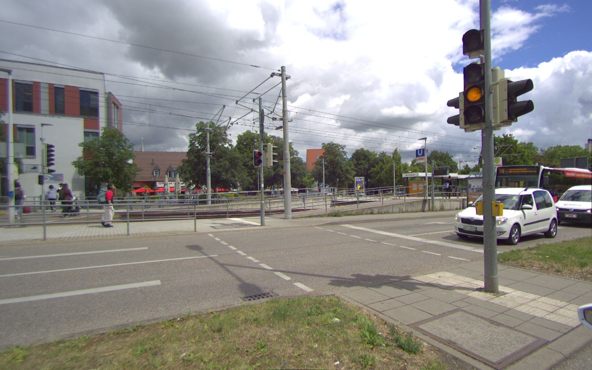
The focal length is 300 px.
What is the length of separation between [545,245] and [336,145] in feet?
120

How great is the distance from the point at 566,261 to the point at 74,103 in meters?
37.7

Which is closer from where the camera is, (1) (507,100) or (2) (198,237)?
(1) (507,100)

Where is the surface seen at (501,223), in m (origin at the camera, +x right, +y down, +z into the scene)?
(5.74, 0.97, 8.59)

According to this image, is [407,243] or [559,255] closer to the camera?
[559,255]

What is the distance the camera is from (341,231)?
10441 millimetres

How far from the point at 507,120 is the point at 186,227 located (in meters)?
9.64

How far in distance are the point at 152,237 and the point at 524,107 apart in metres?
8.63

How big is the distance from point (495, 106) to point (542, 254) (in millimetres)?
3843

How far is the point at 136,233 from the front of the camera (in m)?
8.90

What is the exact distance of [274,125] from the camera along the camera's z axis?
14.9 metres

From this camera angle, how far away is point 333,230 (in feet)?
34.2

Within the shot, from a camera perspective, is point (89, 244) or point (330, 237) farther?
point (330, 237)

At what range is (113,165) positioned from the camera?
1139 inches

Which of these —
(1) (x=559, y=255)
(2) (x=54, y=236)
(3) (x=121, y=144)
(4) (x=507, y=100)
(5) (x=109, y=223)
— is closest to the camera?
(4) (x=507, y=100)

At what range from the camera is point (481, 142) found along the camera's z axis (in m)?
4.38

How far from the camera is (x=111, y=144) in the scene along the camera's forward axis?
27.7 metres

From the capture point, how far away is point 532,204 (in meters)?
9.70

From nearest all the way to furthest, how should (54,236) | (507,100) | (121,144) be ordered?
(507,100)
(54,236)
(121,144)

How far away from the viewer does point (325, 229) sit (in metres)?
10.7

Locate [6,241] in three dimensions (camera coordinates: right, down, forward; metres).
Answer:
(-7.23, 1.29, 7.52)

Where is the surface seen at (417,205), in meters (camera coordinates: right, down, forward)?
(7.78, 1.13, 19.86)

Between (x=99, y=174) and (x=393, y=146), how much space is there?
39766 mm
